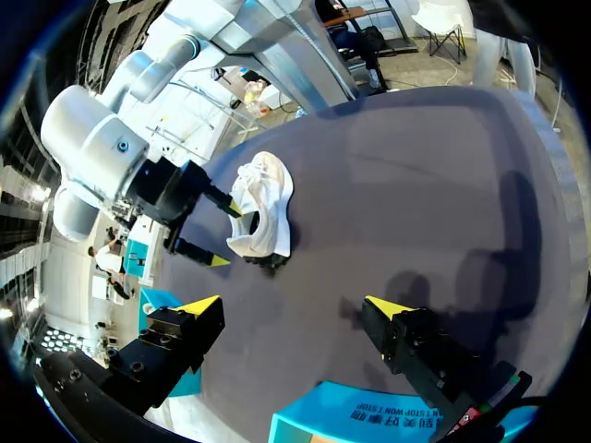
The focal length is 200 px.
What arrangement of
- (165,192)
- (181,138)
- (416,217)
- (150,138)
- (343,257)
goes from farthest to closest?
(181,138)
(150,138)
(343,257)
(416,217)
(165,192)

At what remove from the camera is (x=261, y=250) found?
35.5cm

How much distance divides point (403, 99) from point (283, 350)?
62.3 centimetres

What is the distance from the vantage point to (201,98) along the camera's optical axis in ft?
8.631

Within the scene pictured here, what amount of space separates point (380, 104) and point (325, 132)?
0.164m

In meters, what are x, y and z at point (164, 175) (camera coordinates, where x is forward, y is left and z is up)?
(0.205, 0.165, 0.064)

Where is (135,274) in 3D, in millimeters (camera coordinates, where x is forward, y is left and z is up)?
(1154, 1278, -393)

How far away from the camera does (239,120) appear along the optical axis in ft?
8.807

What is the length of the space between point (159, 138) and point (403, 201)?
480.8 centimetres

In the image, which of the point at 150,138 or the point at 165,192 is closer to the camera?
the point at 165,192

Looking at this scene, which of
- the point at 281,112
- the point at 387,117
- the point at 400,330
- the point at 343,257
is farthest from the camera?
the point at 281,112

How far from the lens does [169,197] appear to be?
0.609ft

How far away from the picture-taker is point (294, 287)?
367 mm

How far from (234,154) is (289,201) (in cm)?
40.2

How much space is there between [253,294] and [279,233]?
0.158m

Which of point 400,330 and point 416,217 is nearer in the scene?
point 400,330

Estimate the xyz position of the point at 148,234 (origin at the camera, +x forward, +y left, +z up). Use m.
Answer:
(1.373, 1.284, -0.079)

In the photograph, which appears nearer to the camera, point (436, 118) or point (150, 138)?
point (436, 118)

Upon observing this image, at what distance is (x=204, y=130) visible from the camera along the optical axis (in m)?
3.203

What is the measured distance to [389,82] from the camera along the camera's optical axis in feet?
4.219

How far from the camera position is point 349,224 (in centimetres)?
34.3

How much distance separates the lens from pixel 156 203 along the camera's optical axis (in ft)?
0.625

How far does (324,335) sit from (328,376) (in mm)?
81
